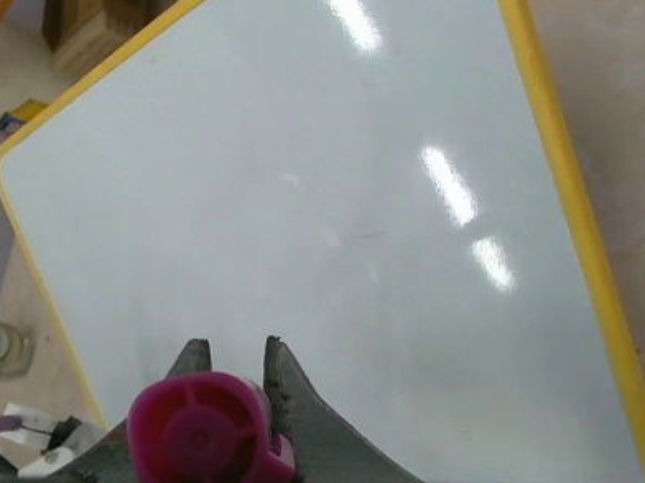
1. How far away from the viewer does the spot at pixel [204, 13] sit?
24.4 cm.
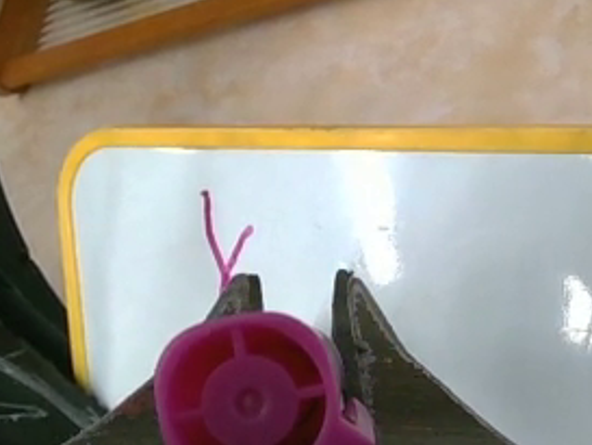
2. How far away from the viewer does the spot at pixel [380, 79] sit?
45.4 cm.
